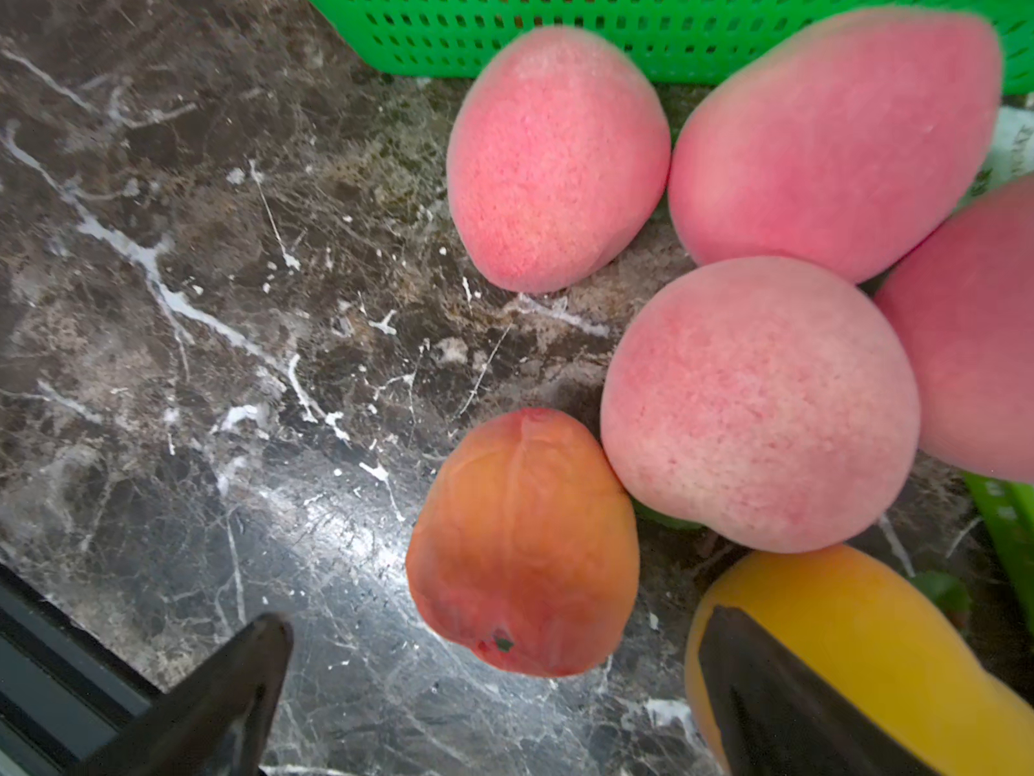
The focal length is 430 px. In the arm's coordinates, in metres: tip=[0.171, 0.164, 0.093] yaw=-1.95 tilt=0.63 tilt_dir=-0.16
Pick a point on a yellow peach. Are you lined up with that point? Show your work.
Yellow peach: at (888, 625)
Where the gripper would land, going straight down: (512, 607)
Offset right in the picture ≈ 0.090 m
Offset up in the picture ≈ -0.001 m
Picture right, in the arm's axes = (cos(yaw), sin(yaw)) = (cos(-1.95), sin(-1.95)) = (-0.370, -0.929)
Picture up, in the arm's axes = (-sin(yaw), cos(yaw)) = (0.929, -0.370)
Move = offset right * picture right + offset up * picture up = 0.090 * (-0.370, -0.929) + (-0.001) * (0.929, -0.370) = (-0.034, -0.083) m
Target = tip + move = (0.171, 0.164) + (-0.034, -0.083) = (0.137, 0.081) m
Length of the move = sqrt((-0.034)^2 + (-0.083)^2) = 0.090 m
Lined up (within 0.02 m)? 0.090 >= 0.02, so no
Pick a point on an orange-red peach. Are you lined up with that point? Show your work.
Orange-red peach: at (522, 544)
Where the gripper would land, going straight down: (512, 607)
Offset right in the picture ≈ 0.003 m
Offset up in the picture ≈ 0.014 m
Picture right, in the arm's axes = (cos(yaw), sin(yaw)) = (cos(-1.95), sin(-1.95)) = (-0.370, -0.929)
Picture up, in the arm's axes = (-sin(yaw), cos(yaw)) = (0.929, -0.370)
Move = offset right * picture right + offset up * picture up = 0.003 * (-0.370, -0.929) + 0.014 * (0.929, -0.370) = (0.012, -0.008) m
Target = tip + move = (0.171, 0.164) + (0.012, -0.008) = (0.183, 0.156) m
Length of the move = sqrt(0.012^2 + (-0.008)^2) = 0.014 m
Lined up (within 0.02 m)? 0.014 < 0.02, so yes
